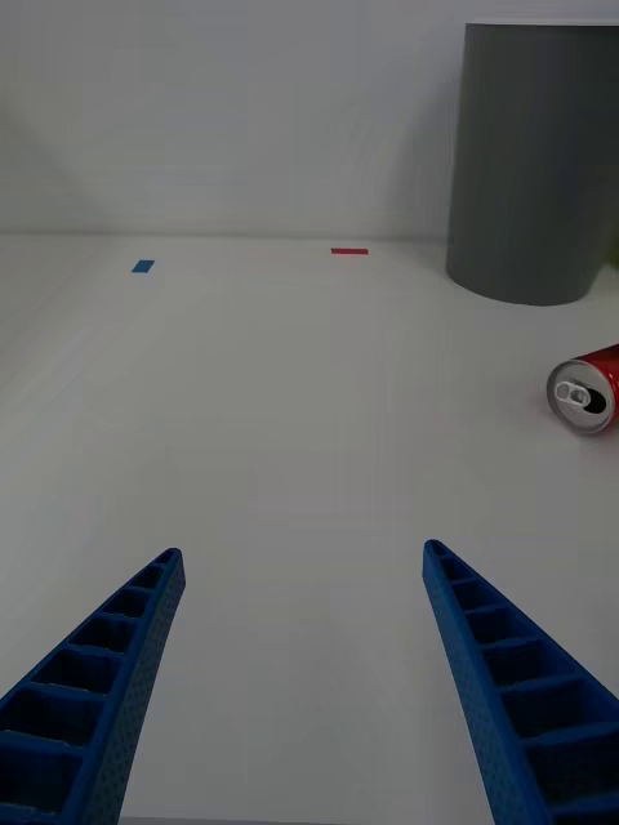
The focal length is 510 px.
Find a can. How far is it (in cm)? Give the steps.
Location: (586, 393)
Endpoints: (582, 356), (582, 433)
Span in pixels = 433 - 356 = 77 px
Real span ≈ 5.5 cm
Distance = focal length · real span / span in pixels = 510 · 5.5 / 77 = 36.4 cm
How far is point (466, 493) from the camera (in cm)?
30.9
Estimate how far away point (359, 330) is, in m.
0.467
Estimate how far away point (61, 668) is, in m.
0.103
